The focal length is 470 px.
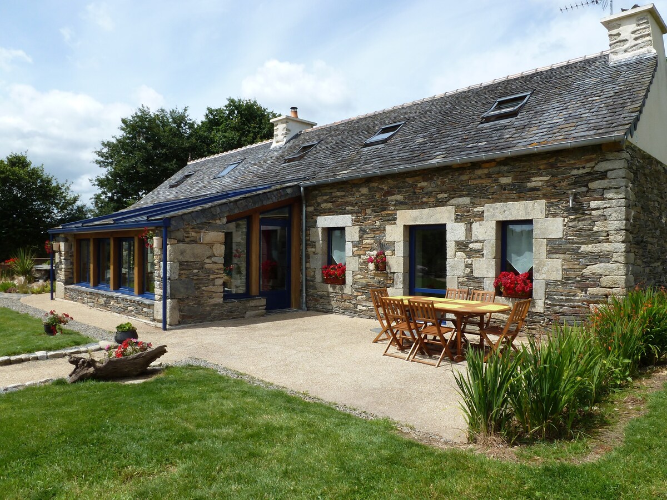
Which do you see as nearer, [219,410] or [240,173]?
[219,410]

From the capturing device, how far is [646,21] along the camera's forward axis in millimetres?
8719

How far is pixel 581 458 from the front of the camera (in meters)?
3.22

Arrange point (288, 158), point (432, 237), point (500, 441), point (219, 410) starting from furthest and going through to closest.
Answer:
point (288, 158)
point (432, 237)
point (219, 410)
point (500, 441)

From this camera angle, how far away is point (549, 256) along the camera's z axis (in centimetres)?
738

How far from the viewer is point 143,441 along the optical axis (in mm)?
3469

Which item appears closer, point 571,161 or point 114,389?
point 114,389

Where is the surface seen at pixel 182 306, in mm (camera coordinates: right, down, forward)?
(-2848, 1075, 8859)

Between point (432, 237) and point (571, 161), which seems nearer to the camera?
point (571, 161)

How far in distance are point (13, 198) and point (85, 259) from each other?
1043 centimetres

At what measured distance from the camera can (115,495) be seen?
9.18 ft

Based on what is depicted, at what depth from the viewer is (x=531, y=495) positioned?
2.76 m

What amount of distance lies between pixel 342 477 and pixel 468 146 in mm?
6935

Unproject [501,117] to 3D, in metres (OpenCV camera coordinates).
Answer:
(3.33, -2.62, 9.29)

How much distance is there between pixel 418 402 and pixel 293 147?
11625mm

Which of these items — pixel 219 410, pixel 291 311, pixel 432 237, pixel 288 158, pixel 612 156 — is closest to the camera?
pixel 219 410

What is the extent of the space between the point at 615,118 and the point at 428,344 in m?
4.42

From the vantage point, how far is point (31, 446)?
11.0 feet

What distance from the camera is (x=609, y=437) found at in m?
3.56

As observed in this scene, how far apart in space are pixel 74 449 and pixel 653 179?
914 cm

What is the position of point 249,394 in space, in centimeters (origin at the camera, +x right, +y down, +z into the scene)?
(-83, 143, 464)

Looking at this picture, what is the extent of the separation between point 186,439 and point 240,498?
3.13 ft

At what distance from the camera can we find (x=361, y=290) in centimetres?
1000
